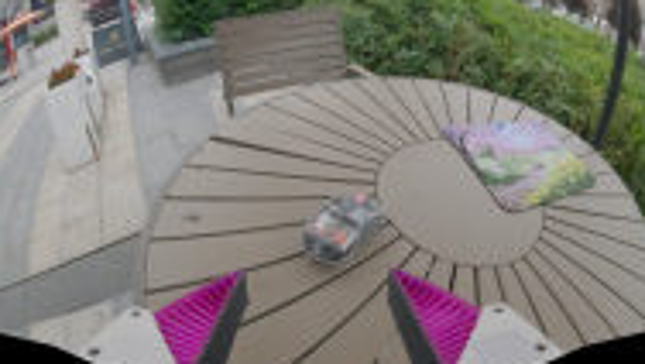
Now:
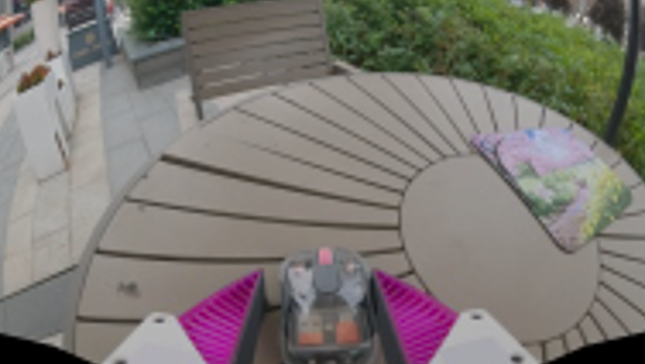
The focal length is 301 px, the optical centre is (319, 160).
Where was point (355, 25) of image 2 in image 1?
[372, 29]
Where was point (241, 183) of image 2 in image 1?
[271, 155]
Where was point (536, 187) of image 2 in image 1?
[492, 165]
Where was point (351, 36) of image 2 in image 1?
[369, 39]
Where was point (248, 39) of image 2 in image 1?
[273, 45]
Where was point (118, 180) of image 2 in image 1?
[149, 169]
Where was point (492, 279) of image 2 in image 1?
[438, 220]
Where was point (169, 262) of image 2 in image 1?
[223, 201]
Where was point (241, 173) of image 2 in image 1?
[271, 148]
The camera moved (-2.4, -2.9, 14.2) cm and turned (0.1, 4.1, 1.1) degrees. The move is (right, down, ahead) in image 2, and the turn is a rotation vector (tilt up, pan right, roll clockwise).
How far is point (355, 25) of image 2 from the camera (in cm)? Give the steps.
Same point in image 1: (372, 29)
Lens distortion: too large to triangulate
Depth by eye ≈ 228.4 cm
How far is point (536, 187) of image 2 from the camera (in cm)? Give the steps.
Same point in image 1: (492, 165)
Lens distortion: too large to triangulate
Depth by eye ≈ 29.2 cm
